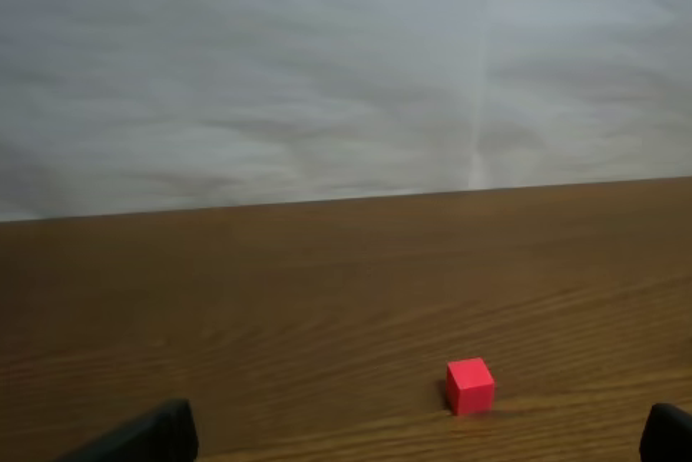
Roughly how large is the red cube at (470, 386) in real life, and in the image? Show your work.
Real span ≈ 3.5 cm
Opposite edges: (466, 361), (474, 412)
Span in pixels = √((474 − 466)² + (412 − 361)²) = 52 px
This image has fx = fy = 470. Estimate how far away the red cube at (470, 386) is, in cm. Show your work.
Distance from the camera = focal length × real span / span in pixels = 470 × 3.5 / 52 = 31.6 cm
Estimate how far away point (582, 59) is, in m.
0.624
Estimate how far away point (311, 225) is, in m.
0.557
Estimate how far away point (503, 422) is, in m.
0.315
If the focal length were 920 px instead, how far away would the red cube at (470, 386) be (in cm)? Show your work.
Distance from the camera = focal length × real span / span in pixels = 920 × 3.5 / 52 = 61.9 cm
